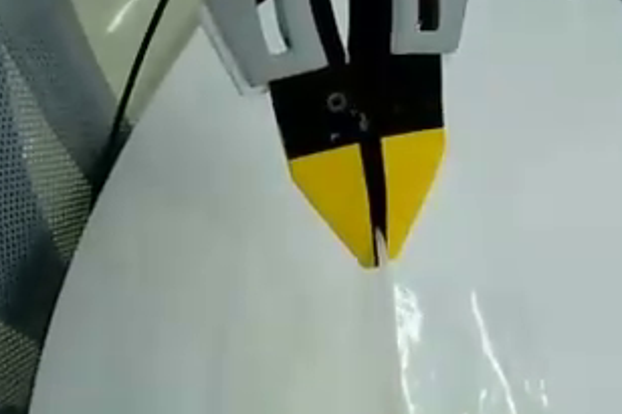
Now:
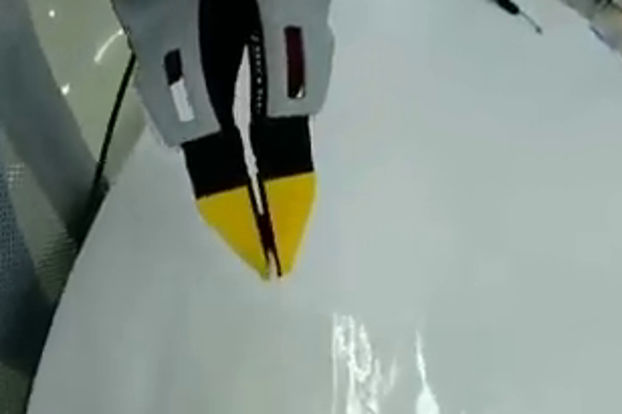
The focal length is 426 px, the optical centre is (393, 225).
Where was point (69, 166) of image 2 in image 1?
[89, 116]
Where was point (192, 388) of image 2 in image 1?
[229, 358]
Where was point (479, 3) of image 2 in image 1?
out of view
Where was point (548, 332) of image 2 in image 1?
[595, 297]
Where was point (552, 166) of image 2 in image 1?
[591, 129]
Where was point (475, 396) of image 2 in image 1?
[528, 364]
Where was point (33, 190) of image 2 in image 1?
[48, 143]
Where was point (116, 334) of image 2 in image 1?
[141, 299]
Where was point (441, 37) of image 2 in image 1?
out of view
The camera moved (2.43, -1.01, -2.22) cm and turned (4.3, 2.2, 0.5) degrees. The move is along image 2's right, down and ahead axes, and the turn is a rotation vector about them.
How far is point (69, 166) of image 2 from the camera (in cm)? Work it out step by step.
In image 1: (89, 116)
Lens distortion: too large to triangulate
Depth by eye ≈ 22.3 cm
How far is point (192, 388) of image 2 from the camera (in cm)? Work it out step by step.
In image 1: (229, 358)
Lens distortion: too large to triangulate
Depth by eye ≈ 21.7 cm
